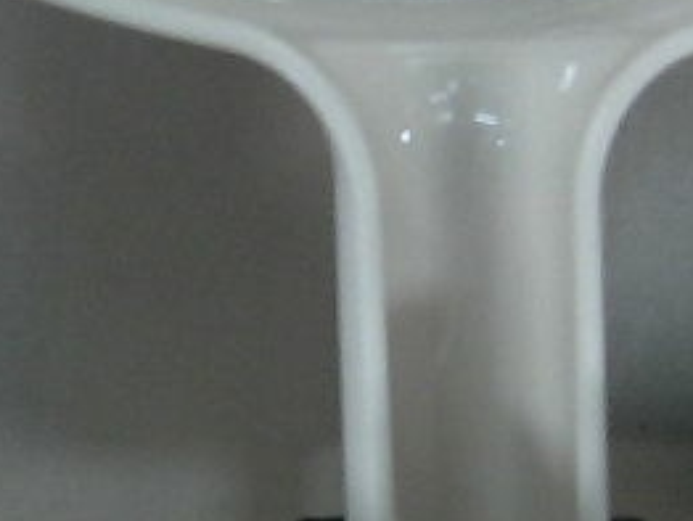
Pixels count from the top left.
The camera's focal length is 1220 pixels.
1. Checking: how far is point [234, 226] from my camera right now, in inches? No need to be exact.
approx. 8 in
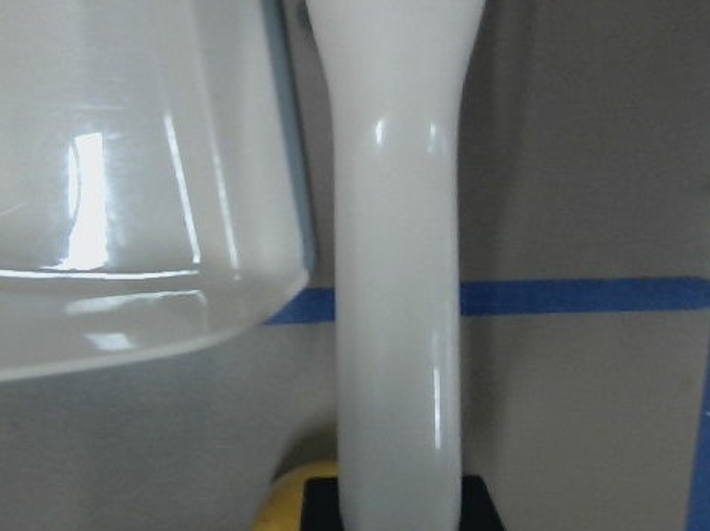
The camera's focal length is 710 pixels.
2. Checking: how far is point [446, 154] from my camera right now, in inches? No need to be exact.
approx. 5 in
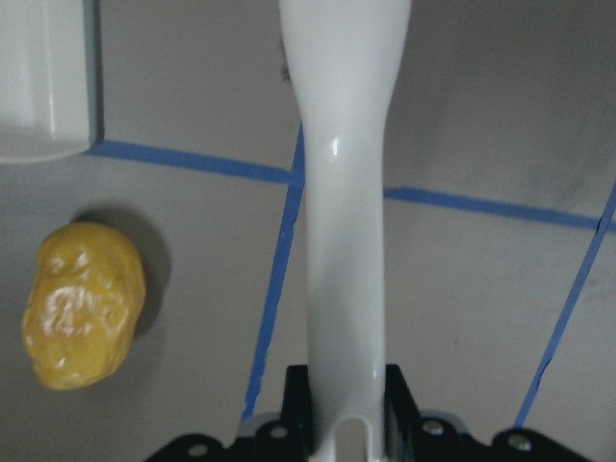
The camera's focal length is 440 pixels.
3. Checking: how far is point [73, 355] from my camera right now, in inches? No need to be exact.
approx. 9 in
